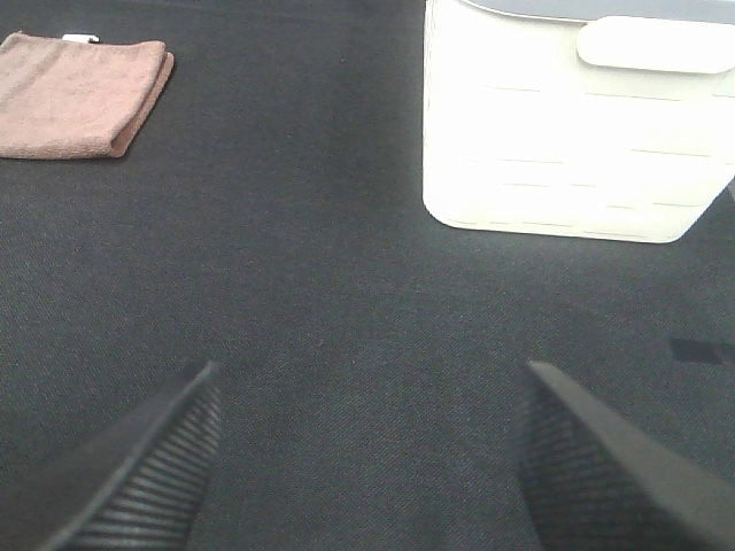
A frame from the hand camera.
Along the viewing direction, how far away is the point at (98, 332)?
About 39.3 cm
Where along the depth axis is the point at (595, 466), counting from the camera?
About 8.6 cm
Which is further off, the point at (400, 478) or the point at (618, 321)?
The point at (618, 321)
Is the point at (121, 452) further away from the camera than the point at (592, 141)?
Nope
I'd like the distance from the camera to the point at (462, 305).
About 41.8 cm
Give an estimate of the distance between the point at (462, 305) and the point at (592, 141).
About 14.1 cm
